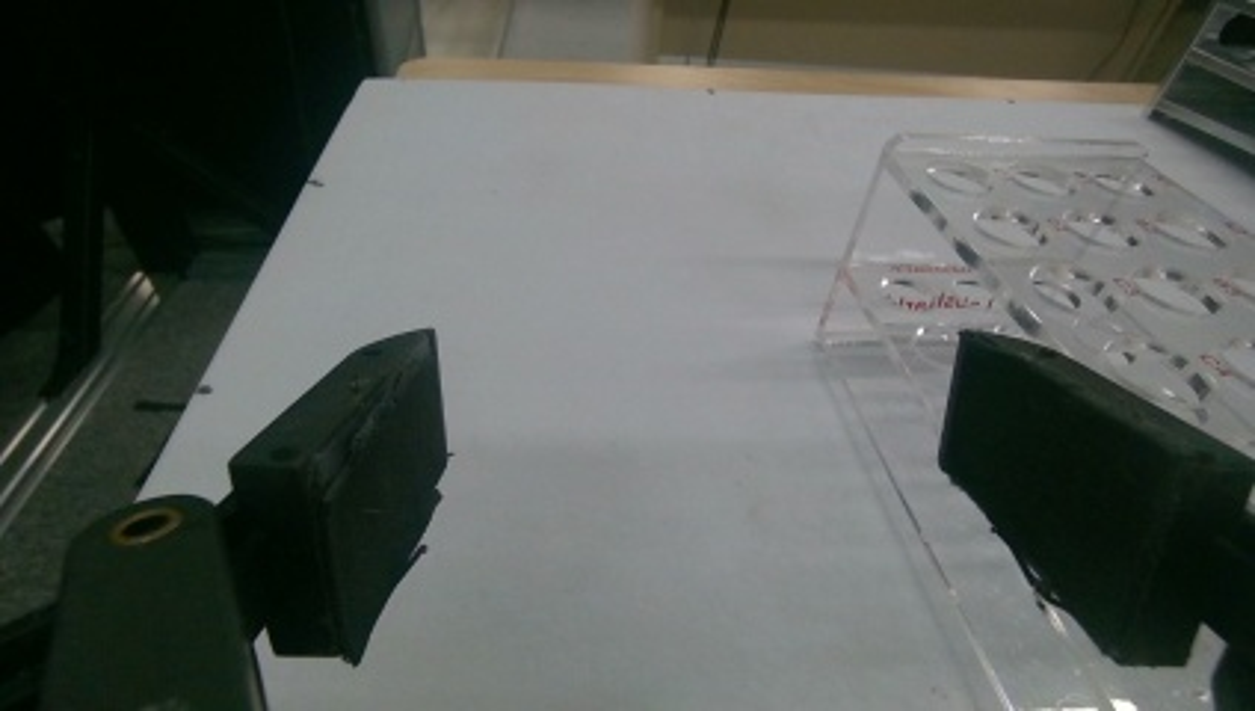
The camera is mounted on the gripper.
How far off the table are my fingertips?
6.6 centimetres.
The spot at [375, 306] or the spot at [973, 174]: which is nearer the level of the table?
The spot at [375, 306].
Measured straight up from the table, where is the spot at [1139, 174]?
7.3 centimetres.
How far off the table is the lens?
14.2 centimetres.
